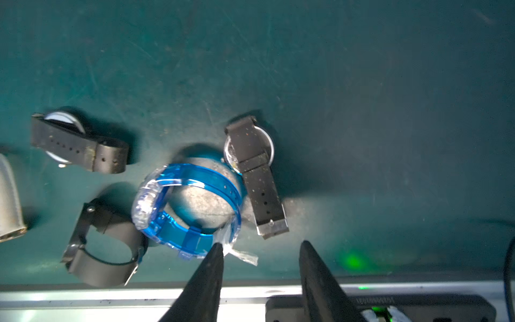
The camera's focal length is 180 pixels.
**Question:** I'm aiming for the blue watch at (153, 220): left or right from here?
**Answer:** left

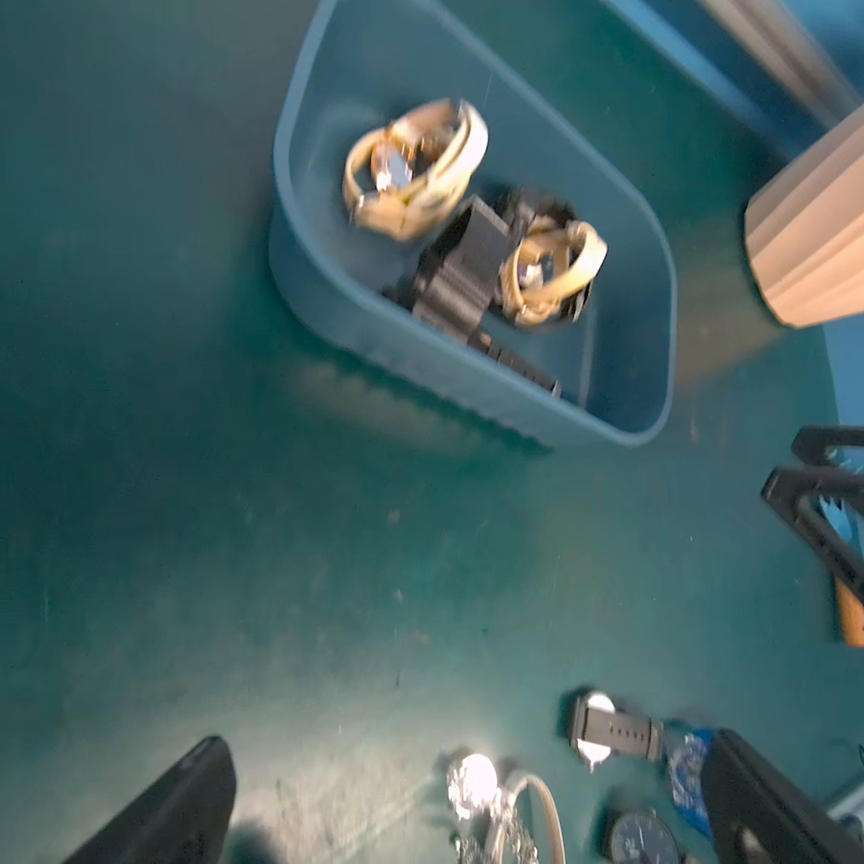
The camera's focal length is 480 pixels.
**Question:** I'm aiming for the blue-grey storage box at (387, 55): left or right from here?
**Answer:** left

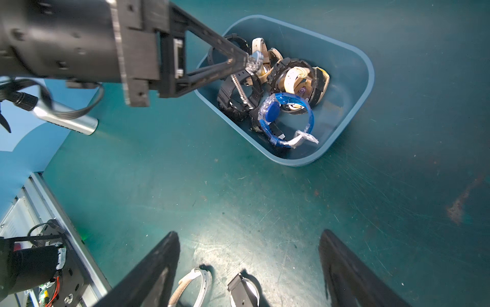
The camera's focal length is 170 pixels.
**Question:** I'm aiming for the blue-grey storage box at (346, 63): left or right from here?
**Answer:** right

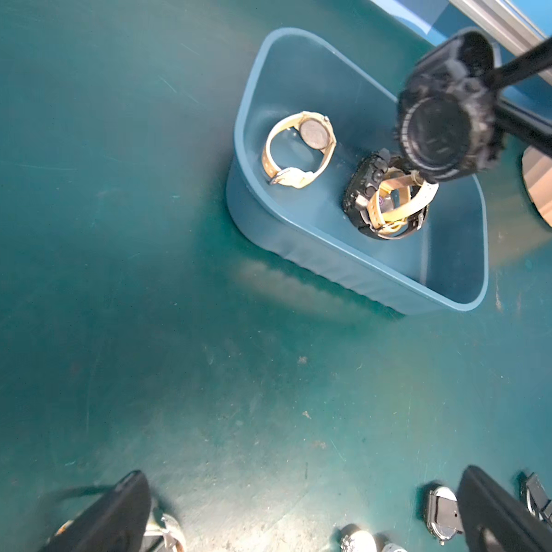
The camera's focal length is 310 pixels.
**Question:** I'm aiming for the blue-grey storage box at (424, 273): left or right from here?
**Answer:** right

